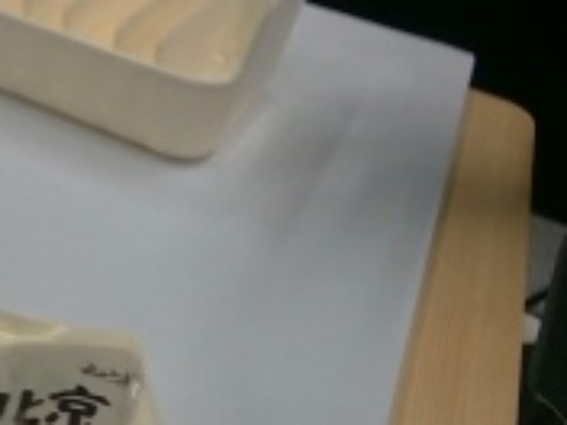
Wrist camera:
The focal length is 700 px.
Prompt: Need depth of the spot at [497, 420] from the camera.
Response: It's roughly 30.0 cm from the lens.

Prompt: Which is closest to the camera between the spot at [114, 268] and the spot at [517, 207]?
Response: Looks like the spot at [114, 268].

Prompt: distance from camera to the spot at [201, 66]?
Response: Estimated at 38.9 cm.

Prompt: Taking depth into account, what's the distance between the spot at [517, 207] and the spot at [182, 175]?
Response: Just about 20.9 cm.

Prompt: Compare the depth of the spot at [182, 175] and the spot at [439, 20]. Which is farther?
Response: The spot at [439, 20] lies farther out.

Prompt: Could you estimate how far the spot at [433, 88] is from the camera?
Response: Roughly 51.4 cm from the viewpoint.

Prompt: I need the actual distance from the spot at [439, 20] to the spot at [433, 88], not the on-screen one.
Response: approx 21.2 cm

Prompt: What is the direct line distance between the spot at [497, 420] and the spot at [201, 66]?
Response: Around 22.8 cm, point to point.

